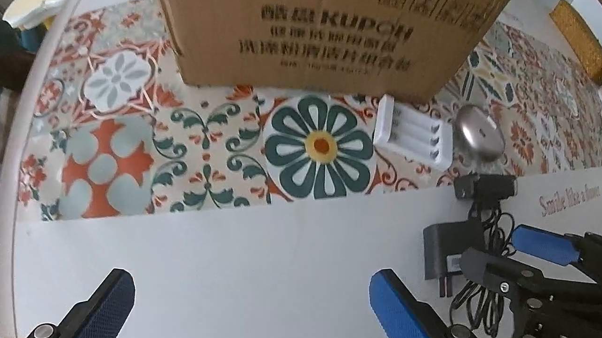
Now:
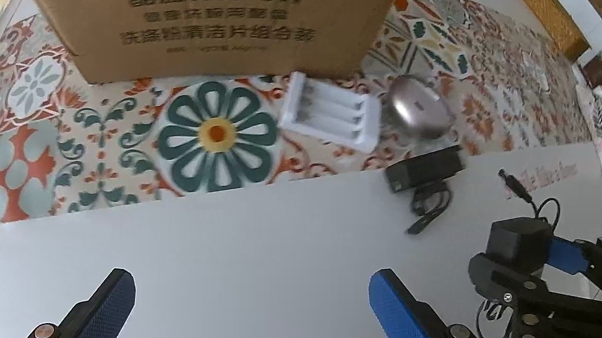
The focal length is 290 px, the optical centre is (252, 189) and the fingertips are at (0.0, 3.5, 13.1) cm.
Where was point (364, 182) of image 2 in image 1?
[438, 196]
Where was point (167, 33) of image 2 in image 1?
[286, 48]
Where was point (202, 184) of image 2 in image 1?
[310, 191]
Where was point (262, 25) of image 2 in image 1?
[371, 53]
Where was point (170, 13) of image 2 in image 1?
[296, 31]
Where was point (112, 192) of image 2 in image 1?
[221, 194]
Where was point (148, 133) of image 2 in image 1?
[256, 140]
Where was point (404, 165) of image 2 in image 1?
[470, 182]
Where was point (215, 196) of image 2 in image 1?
[322, 203]
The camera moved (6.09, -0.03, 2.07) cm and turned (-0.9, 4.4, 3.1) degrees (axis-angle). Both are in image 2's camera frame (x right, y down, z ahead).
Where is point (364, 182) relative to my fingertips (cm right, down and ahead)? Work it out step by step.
Match in image 1: (438, 196)
Lens distortion: too large to triangulate
Depth ≈ 20.3 cm
Right of the camera ≈ 8.3 cm
Down from the camera ≈ -0.5 cm
Offset = (right, down, depth) − fingertips = (8.3, -0.5, 20.3) − (0.0, 3.5, 13.1) = (8.3, -4.0, 7.2) cm
Between the fingers? no
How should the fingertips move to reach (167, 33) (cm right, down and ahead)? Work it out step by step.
Match in image 1: (286, 48)
Lens distortion: too large to triangulate
Depth ≈ 16.8 cm
Right of the camera ≈ -5.7 cm
Down from the camera ≈ -10.5 cm
Offset = (right, down, depth) − fingertips = (-5.7, -10.5, 16.8) − (0.0, 3.5, 13.1) = (-5.7, -14.0, 3.7) cm
Between the fingers? no
